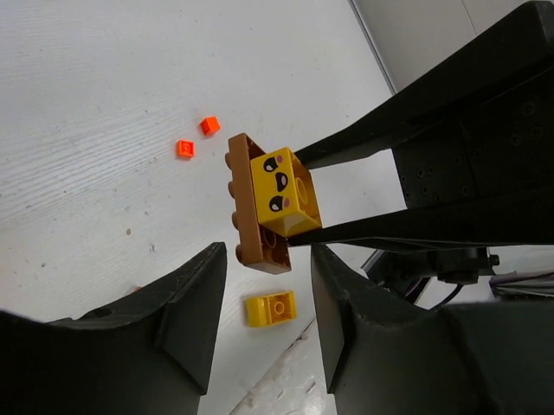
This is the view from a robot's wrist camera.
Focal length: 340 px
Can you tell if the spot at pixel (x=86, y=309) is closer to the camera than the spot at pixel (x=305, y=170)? No
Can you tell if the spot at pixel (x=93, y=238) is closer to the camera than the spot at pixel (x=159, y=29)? Yes
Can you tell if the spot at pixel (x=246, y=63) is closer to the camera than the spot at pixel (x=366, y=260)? Yes
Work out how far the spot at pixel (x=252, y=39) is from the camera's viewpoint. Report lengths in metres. 0.462 meters
